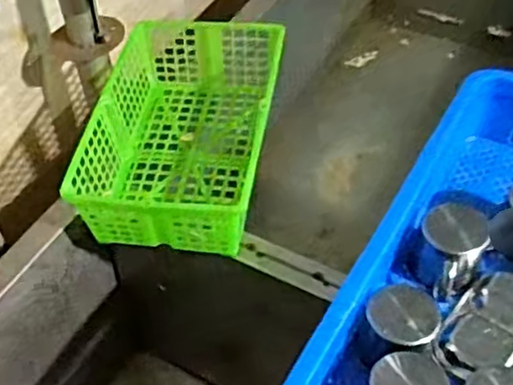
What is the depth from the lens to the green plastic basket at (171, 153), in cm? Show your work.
Edge pixels: (194, 20), (144, 246)
Real size parallel to the image plane ≈ 30.3 cm
Size in pixels = √((194 - 144)² + (246 - 20)²) = 231 px
Focal length ≈ 640 px
Depth = focal length × real size / size in pixels = 640 × 30.3 / 231 = 83.9 cm
